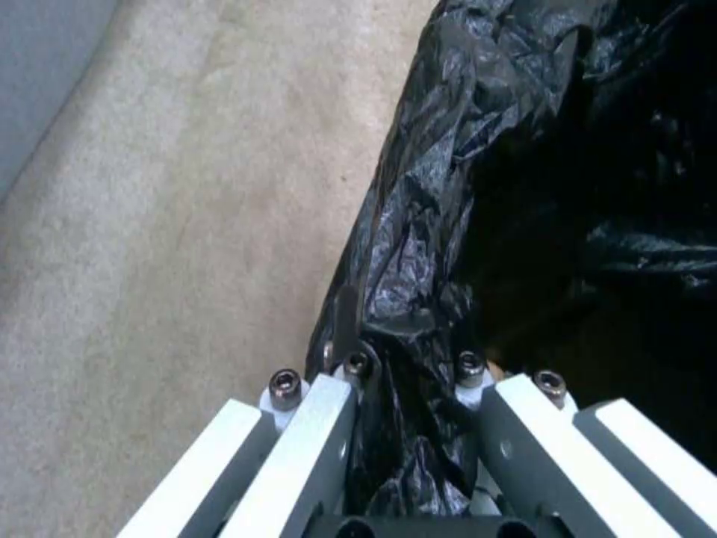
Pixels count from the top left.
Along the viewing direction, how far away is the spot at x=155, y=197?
approximately 44.4 cm
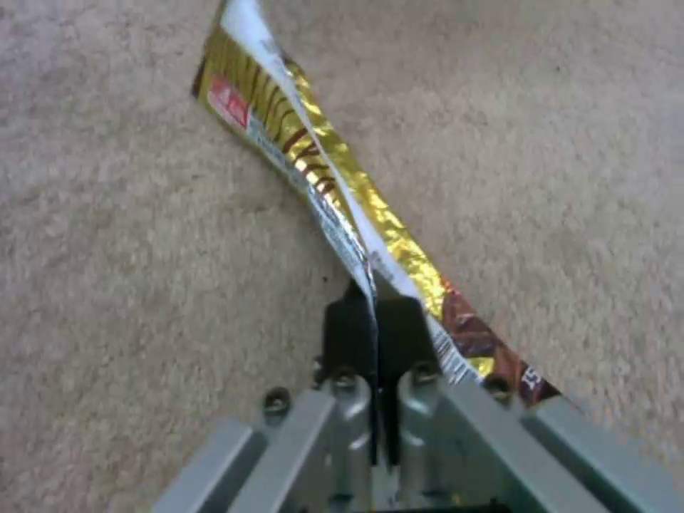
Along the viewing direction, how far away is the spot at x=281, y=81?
approximately 14.4 cm
